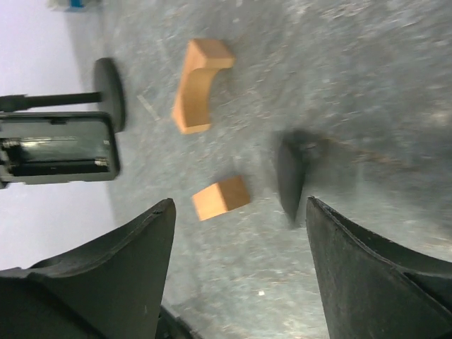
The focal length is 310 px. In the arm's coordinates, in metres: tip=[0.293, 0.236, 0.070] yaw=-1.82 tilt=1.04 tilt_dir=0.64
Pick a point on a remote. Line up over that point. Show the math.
Remote: at (51, 157)
Going straight down, the gripper lands at: (320, 180)
Error right in the picture ~ -0.061 m
Error up in the picture ~ 0.024 m
Picture right, in the arm's axes = (cos(yaw), sin(yaw)) = (cos(-1.82), sin(-1.82)) = (-0.247, -0.969)
Picture up, in the arm's axes = (-sin(yaw), cos(yaw)) = (0.969, -0.247)
Move = error right * picture right + error up * picture up = -0.061 * (-0.247, -0.969) + 0.024 * (0.969, -0.247) = (0.038, 0.053) m
Target = tip + move = (0.293, 0.236) + (0.038, 0.053) = (0.331, 0.289) m
Distance to move = sqrt(0.038**2 + 0.053**2) = 0.065 m
Lined up before the move (within 0.02 m)? 0.065 >= 0.02, so no
